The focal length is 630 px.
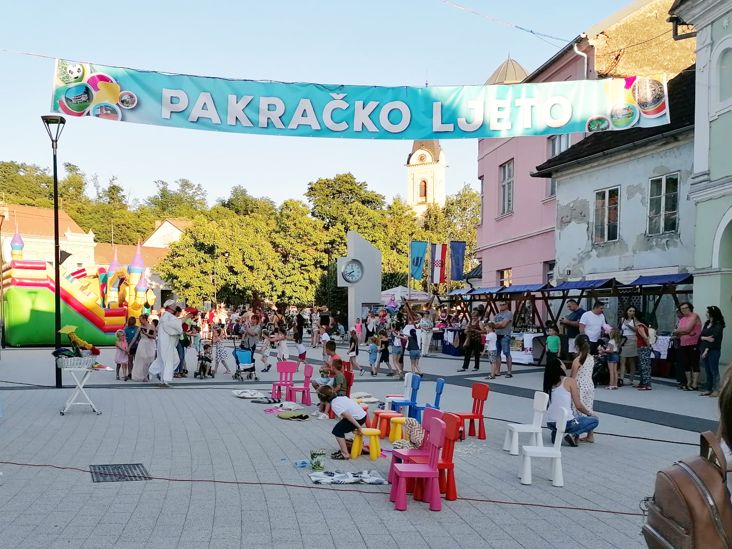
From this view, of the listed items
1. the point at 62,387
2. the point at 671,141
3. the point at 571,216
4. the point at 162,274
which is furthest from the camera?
the point at 162,274

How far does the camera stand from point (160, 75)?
8.38 meters

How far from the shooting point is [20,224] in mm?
58726

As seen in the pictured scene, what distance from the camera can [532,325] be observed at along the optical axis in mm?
21162

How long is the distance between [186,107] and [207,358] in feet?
30.6

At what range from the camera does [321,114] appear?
8.72 metres

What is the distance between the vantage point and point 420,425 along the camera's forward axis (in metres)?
7.73

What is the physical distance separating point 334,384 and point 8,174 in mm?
76695

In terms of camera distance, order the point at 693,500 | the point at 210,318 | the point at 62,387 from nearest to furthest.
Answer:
the point at 693,500
the point at 62,387
the point at 210,318

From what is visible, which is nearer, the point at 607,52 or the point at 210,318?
the point at 607,52

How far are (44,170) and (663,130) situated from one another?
259ft

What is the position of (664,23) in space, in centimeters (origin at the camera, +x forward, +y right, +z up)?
(2185, 1021, 858)

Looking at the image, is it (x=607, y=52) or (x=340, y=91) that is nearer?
(x=340, y=91)

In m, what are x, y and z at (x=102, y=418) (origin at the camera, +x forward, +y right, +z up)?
(9.83, -4.12, -2.24)

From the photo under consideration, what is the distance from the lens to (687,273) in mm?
15624

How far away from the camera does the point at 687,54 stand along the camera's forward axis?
21.8m

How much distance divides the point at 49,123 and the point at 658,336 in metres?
14.5

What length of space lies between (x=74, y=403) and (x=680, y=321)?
482 inches

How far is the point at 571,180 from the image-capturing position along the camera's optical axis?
820 inches

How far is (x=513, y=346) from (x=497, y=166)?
10350mm

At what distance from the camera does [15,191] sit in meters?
72.2

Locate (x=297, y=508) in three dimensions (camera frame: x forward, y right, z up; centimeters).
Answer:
(558, -60, -206)

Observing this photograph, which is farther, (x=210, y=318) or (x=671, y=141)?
(x=210, y=318)
